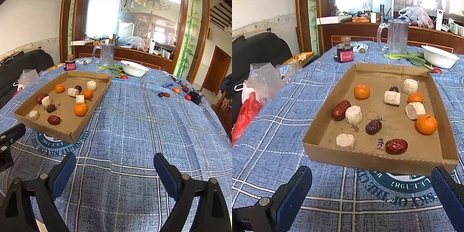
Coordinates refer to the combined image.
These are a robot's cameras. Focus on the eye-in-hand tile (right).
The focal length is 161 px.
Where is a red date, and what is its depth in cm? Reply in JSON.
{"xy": [396, 146], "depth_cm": 22.0}
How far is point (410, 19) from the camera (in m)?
1.037
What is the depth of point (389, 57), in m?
0.566
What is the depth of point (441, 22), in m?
0.893
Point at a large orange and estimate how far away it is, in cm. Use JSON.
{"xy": [426, 124], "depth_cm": 24.5}
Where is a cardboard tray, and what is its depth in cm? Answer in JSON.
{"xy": [373, 159], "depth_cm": 18.9}
